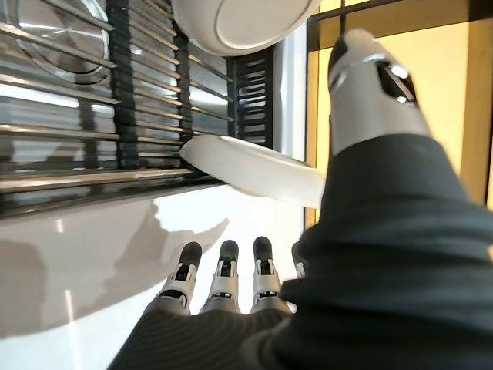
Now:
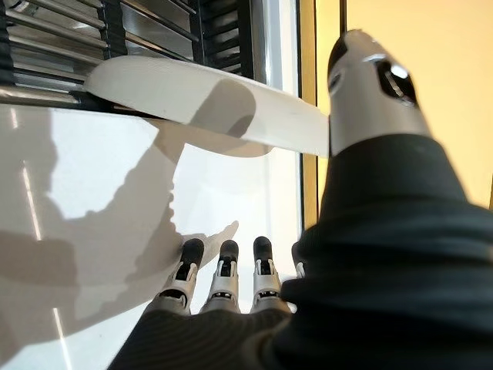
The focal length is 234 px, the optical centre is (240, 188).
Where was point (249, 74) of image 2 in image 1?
[270, 145]
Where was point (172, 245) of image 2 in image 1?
hidden
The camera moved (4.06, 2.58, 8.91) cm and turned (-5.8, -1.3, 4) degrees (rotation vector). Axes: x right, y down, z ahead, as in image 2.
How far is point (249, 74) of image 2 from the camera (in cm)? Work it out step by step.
Same point in image 1: (270, 145)
Lens distortion: small
Corrected for the turn = (270, 145) rotated by (5.8, 1.3, -4) degrees = (272, 118)
Parallax in y = 118 - 74 = 44 px
Pixels from centre = 118 - 188 = -70 px
Depth = (focal length · move down - pixels from centre · move ahead) / parallax = (234 · 2.58 - (-70) · 8.91) / 44 = (603.72 - (-623.7)) / 44 = 1227.42 / 44 = 27.9 cm
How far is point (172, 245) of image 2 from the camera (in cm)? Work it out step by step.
Same point in image 1: hidden, so can't triangulate
Estimated depth ≈ 15.7 cm
